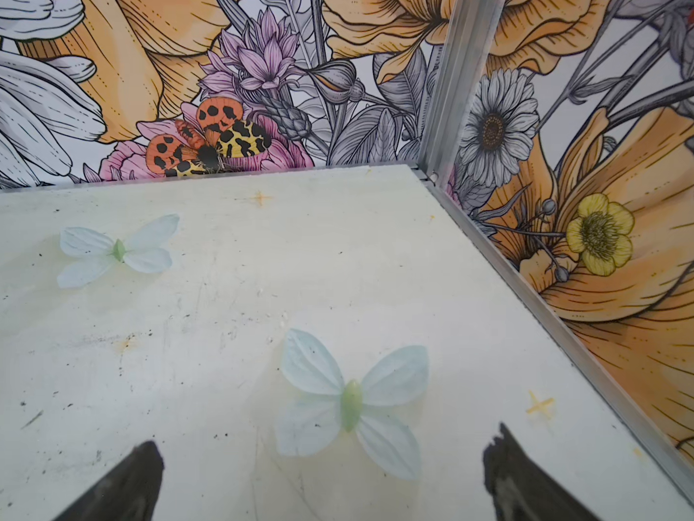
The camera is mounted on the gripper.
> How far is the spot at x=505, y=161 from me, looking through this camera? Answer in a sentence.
From where the picture was taken, the spot at x=505, y=161 is about 37.8 centimetres away.
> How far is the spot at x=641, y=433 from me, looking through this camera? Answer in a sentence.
From where the picture was taken, the spot at x=641, y=433 is about 21.7 centimetres away.
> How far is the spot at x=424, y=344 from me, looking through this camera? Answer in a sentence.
From where the picture was taken, the spot at x=424, y=344 is about 24.4 centimetres away.
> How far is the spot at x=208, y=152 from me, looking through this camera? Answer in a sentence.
From where the picture was taken, the spot at x=208, y=152 is about 39.7 centimetres away.
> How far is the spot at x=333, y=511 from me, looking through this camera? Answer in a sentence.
From where the picture was taken, the spot at x=333, y=511 is about 16.6 centimetres away.
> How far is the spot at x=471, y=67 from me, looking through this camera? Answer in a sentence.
From where the picture was taken, the spot at x=471, y=67 is about 39.5 centimetres away.
